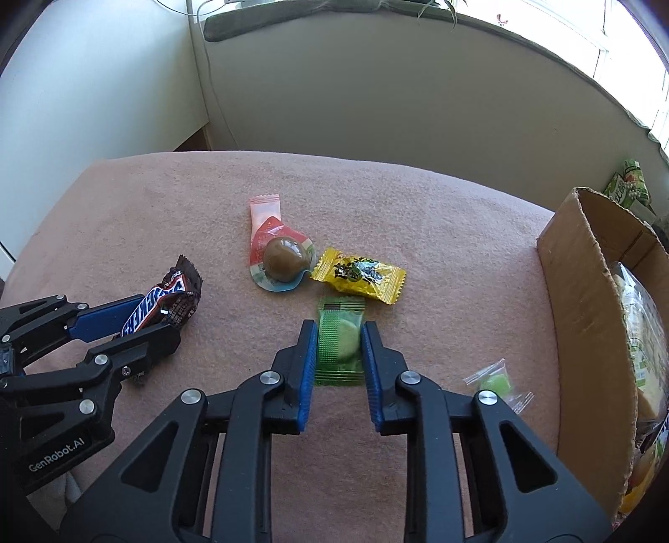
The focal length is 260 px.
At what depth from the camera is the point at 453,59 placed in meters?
0.350

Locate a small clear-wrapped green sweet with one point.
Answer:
(496, 382)

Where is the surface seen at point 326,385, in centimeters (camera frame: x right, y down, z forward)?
(-0.4, 5.6, 11.0)

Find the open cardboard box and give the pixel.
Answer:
[586,301]

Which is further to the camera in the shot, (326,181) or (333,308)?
(326,181)

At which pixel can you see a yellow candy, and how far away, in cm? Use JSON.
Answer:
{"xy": [360, 274], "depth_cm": 13.5}

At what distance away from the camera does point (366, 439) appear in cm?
9.4

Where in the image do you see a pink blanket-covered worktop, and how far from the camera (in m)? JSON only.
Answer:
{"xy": [418, 217], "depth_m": 0.170}

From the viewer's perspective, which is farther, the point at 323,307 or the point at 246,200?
the point at 246,200

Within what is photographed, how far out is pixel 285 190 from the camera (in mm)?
190

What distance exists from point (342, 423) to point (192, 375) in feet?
0.259

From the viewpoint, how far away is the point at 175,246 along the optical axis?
15.9cm

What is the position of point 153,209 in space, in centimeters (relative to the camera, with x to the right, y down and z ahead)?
(-16.1, -4.8, 18.3)

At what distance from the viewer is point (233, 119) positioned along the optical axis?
0.568 m

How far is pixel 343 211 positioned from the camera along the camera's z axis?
0.175 m

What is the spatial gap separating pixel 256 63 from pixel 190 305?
587 millimetres

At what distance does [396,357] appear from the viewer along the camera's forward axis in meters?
0.093

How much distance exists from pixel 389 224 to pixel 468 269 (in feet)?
0.194

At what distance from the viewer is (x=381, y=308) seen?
132mm

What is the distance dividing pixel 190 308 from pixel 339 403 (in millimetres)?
91

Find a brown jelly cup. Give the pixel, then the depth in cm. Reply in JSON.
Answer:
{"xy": [287, 257], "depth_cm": 13.6}

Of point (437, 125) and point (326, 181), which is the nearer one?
point (326, 181)

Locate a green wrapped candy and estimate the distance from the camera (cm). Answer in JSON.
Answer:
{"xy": [340, 343], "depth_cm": 11.8}
